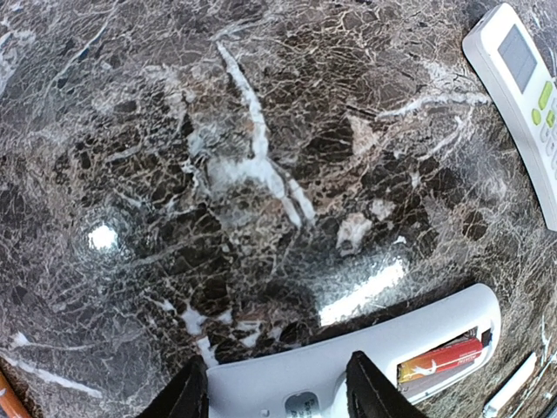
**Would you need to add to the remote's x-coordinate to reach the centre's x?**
no

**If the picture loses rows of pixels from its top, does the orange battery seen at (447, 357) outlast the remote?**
yes

